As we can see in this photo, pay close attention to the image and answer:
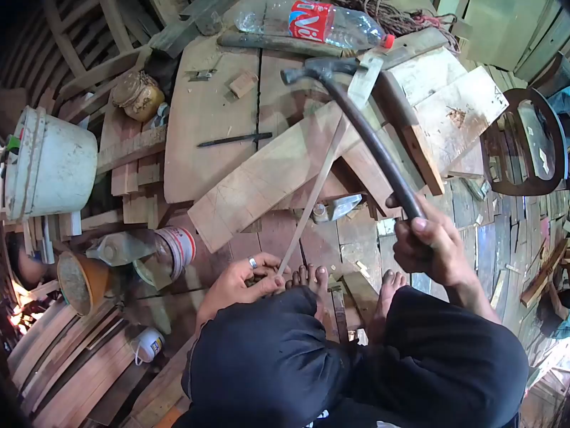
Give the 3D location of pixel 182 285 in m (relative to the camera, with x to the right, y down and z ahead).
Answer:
(-0.588, 0.402, 1.109)

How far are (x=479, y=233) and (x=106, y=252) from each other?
1768mm

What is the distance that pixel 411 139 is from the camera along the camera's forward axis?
0.927 feet

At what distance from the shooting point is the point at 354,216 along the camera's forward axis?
3.261ft

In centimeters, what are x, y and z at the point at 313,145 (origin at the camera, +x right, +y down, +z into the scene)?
(4.4, -10.5, 32.5)

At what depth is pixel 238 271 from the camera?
0.295 m

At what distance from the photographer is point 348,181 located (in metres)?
0.336

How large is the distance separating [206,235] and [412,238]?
0.989 ft

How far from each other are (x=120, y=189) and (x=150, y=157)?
13.6 cm

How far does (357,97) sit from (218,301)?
0.358m

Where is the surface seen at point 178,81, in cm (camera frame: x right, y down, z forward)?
(-23.5, -28.5, 37.1)

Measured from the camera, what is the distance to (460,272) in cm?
18.3

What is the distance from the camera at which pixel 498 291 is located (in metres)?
0.821

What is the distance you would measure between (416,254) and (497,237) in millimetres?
1308

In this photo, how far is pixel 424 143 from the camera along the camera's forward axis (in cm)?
27.4

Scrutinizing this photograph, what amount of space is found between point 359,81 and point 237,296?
1.188ft

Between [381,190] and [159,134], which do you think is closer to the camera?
[381,190]

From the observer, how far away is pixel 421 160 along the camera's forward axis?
0.282 metres

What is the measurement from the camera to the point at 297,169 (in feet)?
1.081
